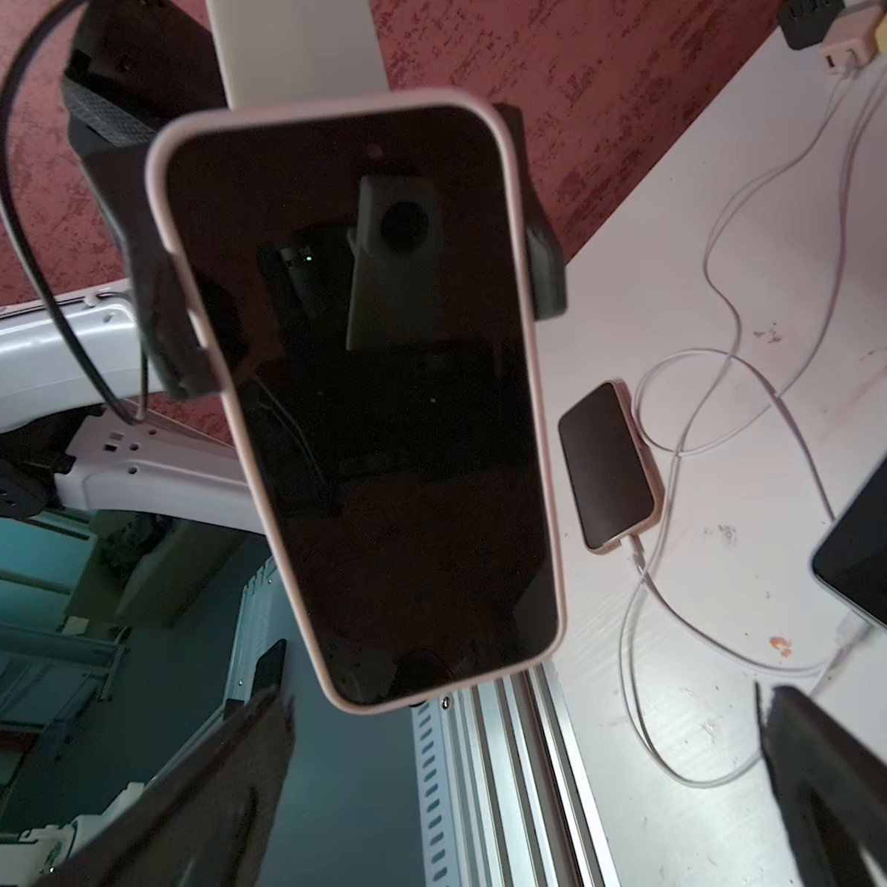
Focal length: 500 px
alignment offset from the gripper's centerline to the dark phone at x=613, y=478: 8 cm to the right, then 13 cm down
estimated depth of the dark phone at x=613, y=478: 42 cm
